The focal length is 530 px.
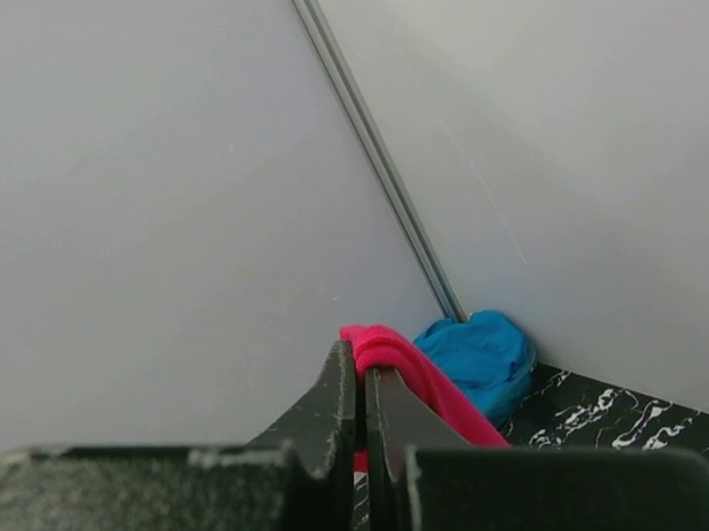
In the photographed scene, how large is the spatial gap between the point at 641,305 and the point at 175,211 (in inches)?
25.89

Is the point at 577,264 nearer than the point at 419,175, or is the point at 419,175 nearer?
the point at 577,264

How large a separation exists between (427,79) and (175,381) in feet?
1.880

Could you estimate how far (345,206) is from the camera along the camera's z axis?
912mm

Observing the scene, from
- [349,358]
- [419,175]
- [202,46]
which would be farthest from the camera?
[419,175]

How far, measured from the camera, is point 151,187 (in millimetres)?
757

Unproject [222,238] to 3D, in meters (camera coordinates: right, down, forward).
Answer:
(-0.202, -0.041, 0.815)

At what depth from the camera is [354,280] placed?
3.079 ft

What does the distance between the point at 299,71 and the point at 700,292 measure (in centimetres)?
64.3

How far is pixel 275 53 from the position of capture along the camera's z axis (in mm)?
824

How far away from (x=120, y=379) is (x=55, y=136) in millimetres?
343

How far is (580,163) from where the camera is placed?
61.8 centimetres

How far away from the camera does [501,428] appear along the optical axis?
2.808 feet

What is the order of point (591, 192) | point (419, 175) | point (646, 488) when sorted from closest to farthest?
1. point (646, 488)
2. point (591, 192)
3. point (419, 175)

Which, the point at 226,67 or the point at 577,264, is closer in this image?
the point at 577,264

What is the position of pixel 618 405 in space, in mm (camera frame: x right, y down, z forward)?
(404, 214, 785)

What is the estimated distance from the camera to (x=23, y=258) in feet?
2.261

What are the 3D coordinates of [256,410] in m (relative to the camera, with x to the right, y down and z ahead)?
(-0.163, 0.242, 0.870)

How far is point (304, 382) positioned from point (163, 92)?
50.7 cm

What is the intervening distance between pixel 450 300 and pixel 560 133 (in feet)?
1.553

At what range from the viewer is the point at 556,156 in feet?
2.095

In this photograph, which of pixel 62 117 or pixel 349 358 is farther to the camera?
pixel 62 117

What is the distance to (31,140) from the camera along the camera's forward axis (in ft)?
2.236
